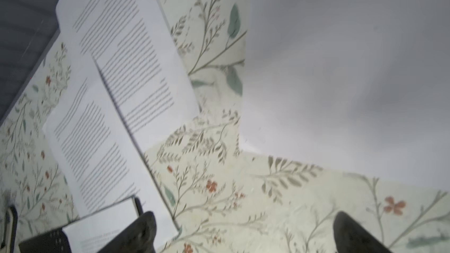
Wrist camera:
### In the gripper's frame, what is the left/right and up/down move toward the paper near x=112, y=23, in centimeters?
Move 18.9 centimeters left and 8.9 centimeters up.

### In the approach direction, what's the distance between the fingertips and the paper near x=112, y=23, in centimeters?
Estimated 22.9 centimeters.

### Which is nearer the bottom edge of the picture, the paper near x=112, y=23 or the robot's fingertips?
The robot's fingertips are closer to the bottom edge than the paper near x=112, y=23.

